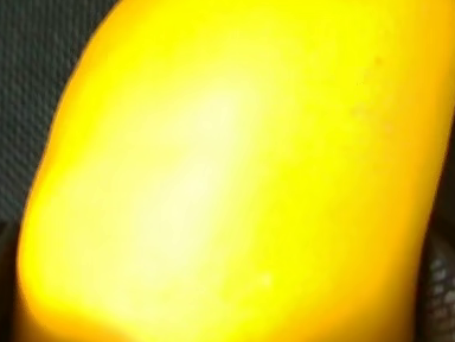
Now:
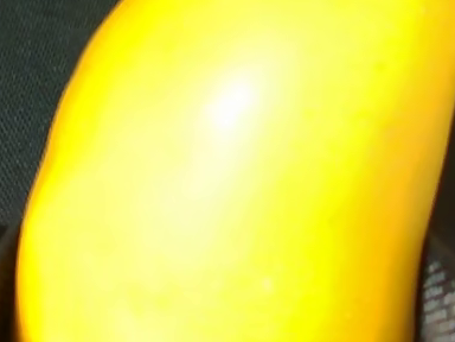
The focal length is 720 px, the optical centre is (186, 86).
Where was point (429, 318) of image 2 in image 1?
moved
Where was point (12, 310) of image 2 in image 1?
on the gripper
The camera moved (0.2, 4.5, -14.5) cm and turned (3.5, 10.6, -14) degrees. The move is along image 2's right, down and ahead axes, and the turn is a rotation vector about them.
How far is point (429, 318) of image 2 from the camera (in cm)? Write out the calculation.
Same point in image 1: it moved, so can't triangulate
Estimated depth ≈ 11.5 cm
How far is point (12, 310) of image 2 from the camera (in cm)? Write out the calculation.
Same point in image 1: it moves with the camera, so can't triangulate
Estimated depth ≈ 10.6 cm
